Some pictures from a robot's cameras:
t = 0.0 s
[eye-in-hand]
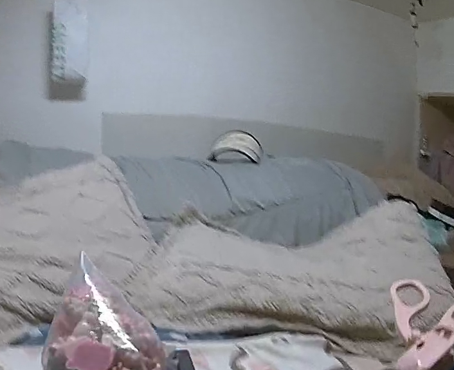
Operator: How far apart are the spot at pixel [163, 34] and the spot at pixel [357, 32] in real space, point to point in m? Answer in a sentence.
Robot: The distance of the spot at pixel [163, 34] from the spot at pixel [357, 32] is about 0.82 m.
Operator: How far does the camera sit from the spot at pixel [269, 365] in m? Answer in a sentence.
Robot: The estimated depth of the spot at pixel [269, 365] from the camera is 0.58 m.
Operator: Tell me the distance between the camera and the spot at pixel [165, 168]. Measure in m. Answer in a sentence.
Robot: The distance from the camera to the spot at pixel [165, 168] is 1.09 m.
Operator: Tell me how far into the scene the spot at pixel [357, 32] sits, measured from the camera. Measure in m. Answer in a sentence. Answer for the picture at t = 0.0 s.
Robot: The camera's distance to the spot at pixel [357, 32] comes out to 1.54 m.
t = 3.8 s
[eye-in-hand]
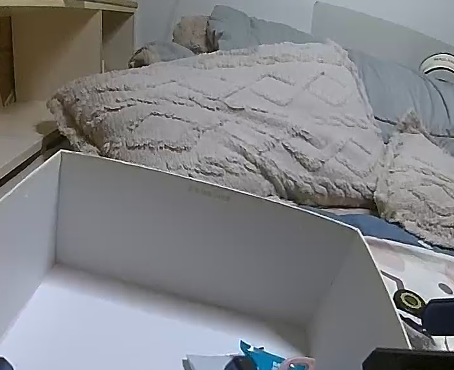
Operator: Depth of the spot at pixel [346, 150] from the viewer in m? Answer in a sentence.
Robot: The distance from the camera to the spot at pixel [346, 150] is 0.74 m.
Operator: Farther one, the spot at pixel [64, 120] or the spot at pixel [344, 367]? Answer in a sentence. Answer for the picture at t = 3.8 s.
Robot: Comparing how far the spot at pixel [64, 120] and the spot at pixel [344, 367] are from the camera, the farther is the spot at pixel [64, 120].
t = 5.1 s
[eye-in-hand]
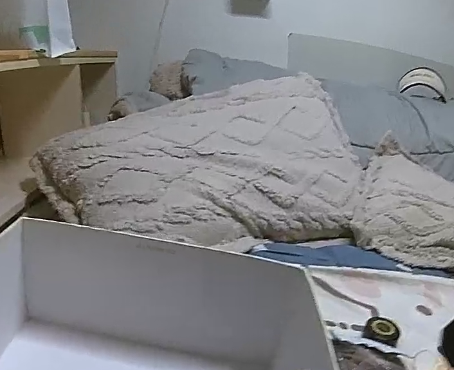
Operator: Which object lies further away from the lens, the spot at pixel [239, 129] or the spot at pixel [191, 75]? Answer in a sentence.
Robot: Checking the spot at pixel [239, 129] against the spot at pixel [191, 75], the farther from the camera turns out to be the spot at pixel [191, 75].
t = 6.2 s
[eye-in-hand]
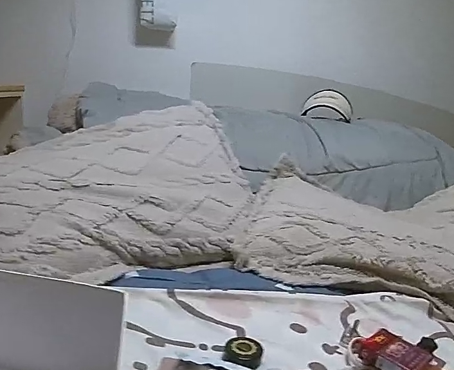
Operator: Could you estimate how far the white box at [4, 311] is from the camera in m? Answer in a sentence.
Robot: The estimated depth of the white box at [4, 311] from the camera is 0.31 m.
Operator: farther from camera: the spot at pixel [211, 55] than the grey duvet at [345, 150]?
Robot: yep
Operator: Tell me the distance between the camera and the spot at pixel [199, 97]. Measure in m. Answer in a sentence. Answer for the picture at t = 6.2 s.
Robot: As far as I can tell, the spot at pixel [199, 97] is 1.29 m from the camera.
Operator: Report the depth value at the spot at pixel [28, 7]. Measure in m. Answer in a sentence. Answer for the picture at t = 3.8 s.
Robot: Seen from the camera, the spot at pixel [28, 7] lies at a depth of 0.55 m.
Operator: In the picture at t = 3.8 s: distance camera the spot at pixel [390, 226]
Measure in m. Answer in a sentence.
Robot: The camera is separated from the spot at pixel [390, 226] by 0.61 m.
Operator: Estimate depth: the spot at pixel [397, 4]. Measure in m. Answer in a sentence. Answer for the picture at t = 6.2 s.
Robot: The spot at pixel [397, 4] appears at a camera distance of 1.32 m.
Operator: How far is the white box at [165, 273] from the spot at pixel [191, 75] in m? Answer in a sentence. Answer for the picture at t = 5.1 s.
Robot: The spot at pixel [191, 75] lies at a distance from the white box at [165, 273] of about 0.69 m.
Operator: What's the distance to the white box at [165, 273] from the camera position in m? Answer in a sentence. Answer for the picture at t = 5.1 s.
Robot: The distance between the lens and the white box at [165, 273] is 0.33 m.
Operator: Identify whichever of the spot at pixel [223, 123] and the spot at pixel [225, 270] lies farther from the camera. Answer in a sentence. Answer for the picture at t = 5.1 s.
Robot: Between the spot at pixel [225, 270] and the spot at pixel [223, 123], the one that lies farther from the camera is the spot at pixel [223, 123].
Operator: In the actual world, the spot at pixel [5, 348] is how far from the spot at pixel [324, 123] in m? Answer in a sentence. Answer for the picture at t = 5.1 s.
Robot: The distance of the spot at pixel [5, 348] from the spot at pixel [324, 123] is about 0.76 m.
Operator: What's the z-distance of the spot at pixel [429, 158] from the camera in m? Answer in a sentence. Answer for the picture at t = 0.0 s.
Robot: The camera is separated from the spot at pixel [429, 158] by 1.65 m.
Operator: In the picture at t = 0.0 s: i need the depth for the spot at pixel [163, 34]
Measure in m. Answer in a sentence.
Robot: The estimated depth of the spot at pixel [163, 34] from the camera is 1.30 m.
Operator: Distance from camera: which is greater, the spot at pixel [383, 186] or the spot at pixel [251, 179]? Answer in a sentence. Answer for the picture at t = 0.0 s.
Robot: When the spot at pixel [383, 186] and the spot at pixel [251, 179] are compared by camera distance, the farther is the spot at pixel [383, 186].
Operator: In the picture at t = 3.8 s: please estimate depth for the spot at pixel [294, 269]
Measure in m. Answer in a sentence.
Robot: The camera is separated from the spot at pixel [294, 269] by 0.34 m.
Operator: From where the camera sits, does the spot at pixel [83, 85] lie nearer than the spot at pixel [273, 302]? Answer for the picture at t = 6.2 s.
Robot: nope
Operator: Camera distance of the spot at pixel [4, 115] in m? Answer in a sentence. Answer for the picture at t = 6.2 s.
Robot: The spot at pixel [4, 115] lies at roughly 1.17 m from the camera.
